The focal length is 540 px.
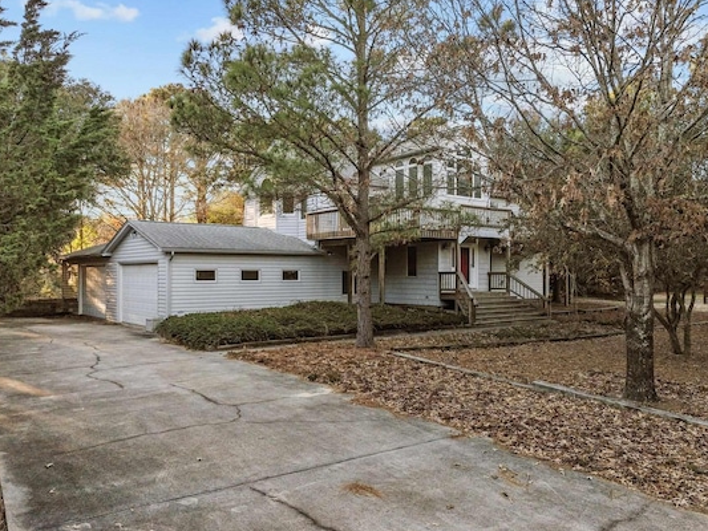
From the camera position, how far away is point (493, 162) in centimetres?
722

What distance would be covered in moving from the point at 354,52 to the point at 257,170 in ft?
10.0

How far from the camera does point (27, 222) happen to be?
649 centimetres

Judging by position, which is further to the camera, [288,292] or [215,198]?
[215,198]

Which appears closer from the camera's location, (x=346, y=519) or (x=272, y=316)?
(x=346, y=519)

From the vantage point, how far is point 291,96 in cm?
940

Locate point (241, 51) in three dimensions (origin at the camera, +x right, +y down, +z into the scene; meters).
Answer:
(-1.96, -3.74, 9.45)

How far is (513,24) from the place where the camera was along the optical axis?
7047 mm

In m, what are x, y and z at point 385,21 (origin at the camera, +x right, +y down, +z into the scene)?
(0.63, -4.73, 10.36)

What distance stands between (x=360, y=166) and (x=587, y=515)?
8.54 meters

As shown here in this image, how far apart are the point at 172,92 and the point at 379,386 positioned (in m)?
6.77

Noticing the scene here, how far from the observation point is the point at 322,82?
9686mm

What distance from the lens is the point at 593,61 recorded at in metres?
6.58

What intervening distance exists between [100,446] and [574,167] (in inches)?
236

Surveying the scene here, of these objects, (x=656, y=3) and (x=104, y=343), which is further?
(x=104, y=343)

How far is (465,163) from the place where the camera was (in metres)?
8.20

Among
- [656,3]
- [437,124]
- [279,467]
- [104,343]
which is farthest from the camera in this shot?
[104,343]

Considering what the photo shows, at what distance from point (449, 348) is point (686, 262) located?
4.98m

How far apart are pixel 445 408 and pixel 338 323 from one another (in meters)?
8.13

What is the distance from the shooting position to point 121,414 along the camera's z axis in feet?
21.8

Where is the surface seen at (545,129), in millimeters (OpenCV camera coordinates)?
(3053, -2171, 8382)

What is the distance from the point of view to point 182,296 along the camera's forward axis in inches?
638

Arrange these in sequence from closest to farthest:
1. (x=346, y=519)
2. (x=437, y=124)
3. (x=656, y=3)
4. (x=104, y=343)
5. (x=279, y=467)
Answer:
(x=346, y=519) → (x=279, y=467) → (x=656, y=3) → (x=437, y=124) → (x=104, y=343)
